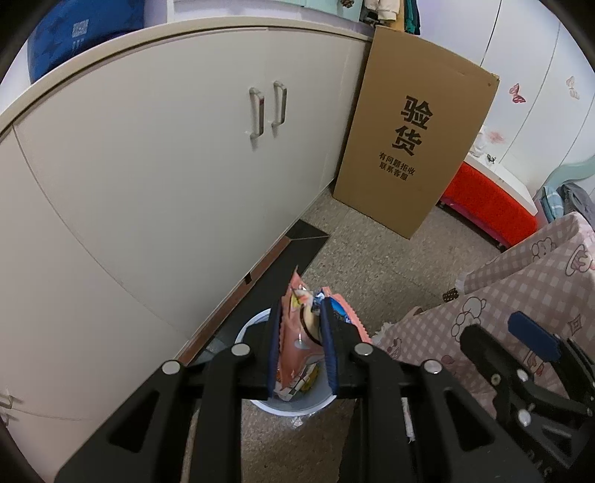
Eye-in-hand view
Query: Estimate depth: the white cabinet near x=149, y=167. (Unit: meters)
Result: 0.236 m
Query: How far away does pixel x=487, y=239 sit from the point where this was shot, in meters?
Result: 1.067 m
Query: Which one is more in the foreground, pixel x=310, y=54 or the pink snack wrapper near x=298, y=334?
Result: the pink snack wrapper near x=298, y=334
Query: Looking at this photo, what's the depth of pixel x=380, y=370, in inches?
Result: 2.5 in
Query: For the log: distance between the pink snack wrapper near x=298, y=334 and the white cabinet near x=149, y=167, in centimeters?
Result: 27.8 cm
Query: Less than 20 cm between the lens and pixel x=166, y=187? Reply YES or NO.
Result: NO
